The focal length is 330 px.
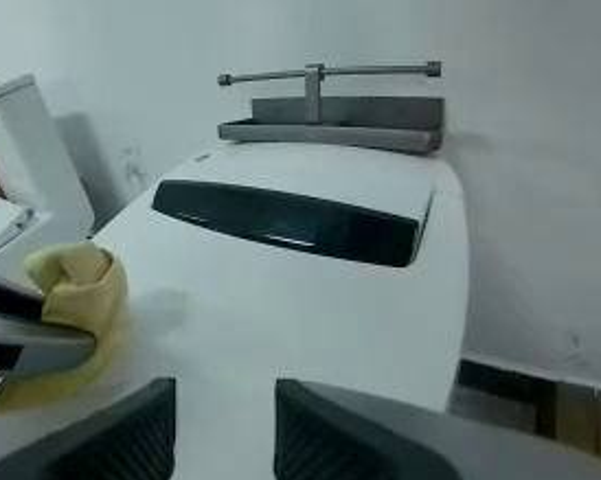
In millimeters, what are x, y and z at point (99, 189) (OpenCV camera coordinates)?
(-622, -155, 900)

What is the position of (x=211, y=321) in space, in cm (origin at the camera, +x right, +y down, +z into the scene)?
(-6.9, 6.6, 25.4)

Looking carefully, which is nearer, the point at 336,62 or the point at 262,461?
the point at 262,461

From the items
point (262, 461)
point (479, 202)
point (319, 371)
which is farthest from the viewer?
point (479, 202)

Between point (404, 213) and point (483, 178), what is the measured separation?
243 mm

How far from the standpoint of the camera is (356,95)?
44.4cm

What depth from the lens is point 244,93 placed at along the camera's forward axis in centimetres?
51.7

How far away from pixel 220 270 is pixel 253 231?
0.051 metres

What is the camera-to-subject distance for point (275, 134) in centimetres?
41.3

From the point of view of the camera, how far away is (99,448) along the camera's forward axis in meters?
0.065

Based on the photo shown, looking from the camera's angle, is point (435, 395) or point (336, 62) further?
point (336, 62)

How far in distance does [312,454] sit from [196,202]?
0.999ft

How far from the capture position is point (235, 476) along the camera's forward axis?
0.174 m

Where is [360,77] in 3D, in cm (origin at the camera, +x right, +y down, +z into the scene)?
(8.9, -21.9, 43.1)

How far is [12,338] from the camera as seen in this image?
0.151 m

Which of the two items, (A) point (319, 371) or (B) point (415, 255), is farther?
(B) point (415, 255)

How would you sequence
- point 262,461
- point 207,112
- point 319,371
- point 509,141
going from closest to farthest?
point 262,461 < point 319,371 < point 509,141 < point 207,112

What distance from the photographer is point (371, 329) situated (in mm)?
233

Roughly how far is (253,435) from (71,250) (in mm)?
177

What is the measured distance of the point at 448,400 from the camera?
7.70 inches

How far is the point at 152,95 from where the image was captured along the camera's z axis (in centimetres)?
59.6

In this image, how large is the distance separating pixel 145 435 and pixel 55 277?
181mm

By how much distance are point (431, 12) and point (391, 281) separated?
1.076 ft
